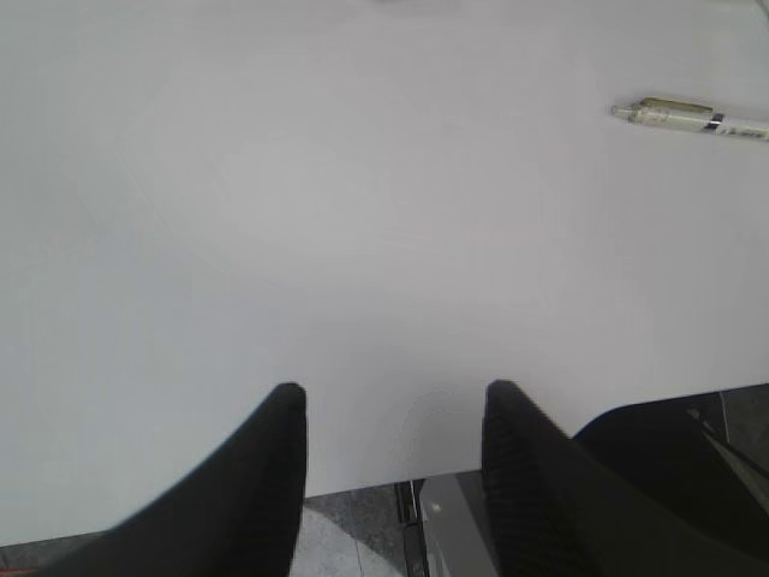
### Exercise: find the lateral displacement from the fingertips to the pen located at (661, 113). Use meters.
0.154 meters right, roughly.

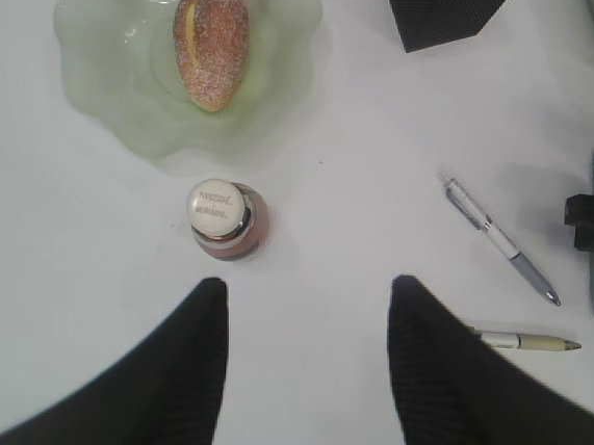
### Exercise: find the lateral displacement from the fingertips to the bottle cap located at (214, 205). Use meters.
0.051 meters left, roughly.

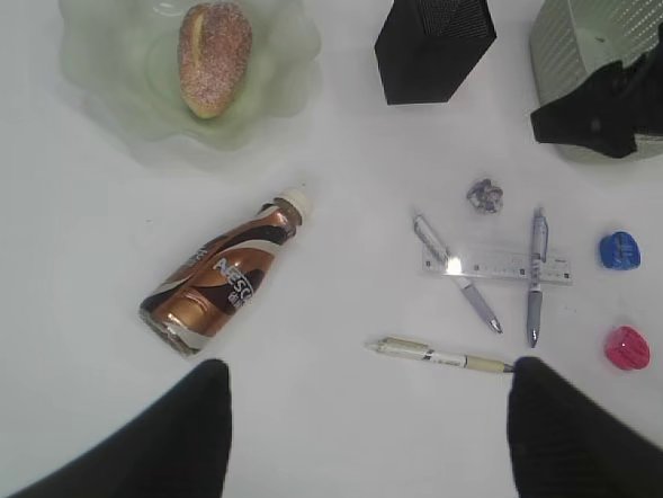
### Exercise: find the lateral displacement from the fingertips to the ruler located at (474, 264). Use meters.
0.107 meters right, roughly.

